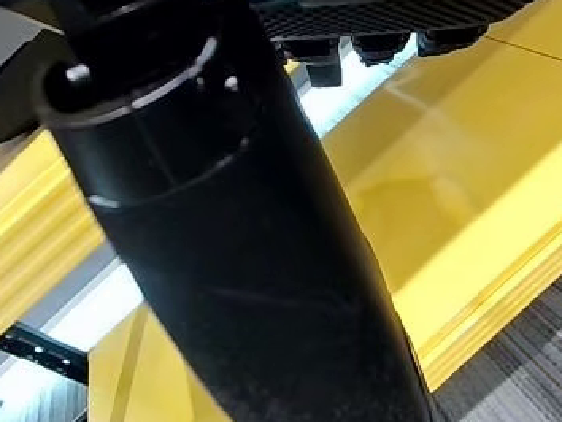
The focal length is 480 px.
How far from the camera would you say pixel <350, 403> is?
approx. 8.3 cm
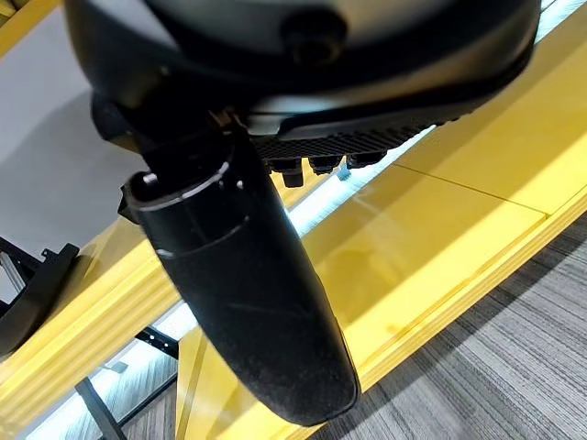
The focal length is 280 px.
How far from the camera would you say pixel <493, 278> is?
approx. 44.8 cm
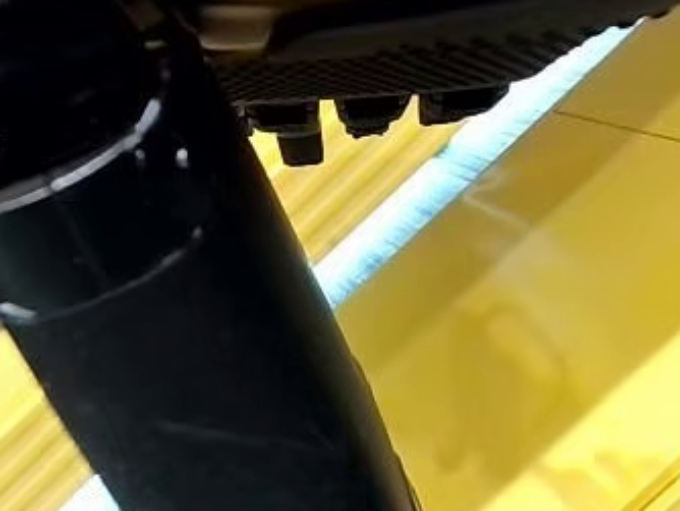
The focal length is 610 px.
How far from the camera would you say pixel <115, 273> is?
approx. 5.9 cm
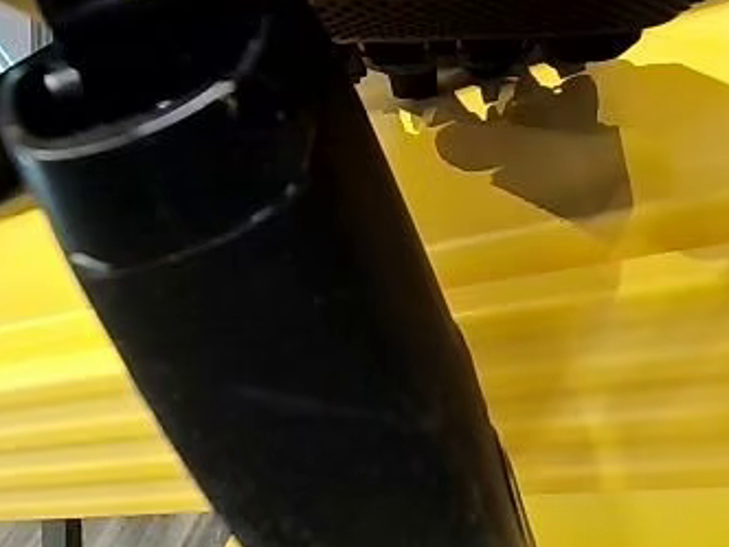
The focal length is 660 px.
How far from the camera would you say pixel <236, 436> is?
approx. 6.4 cm
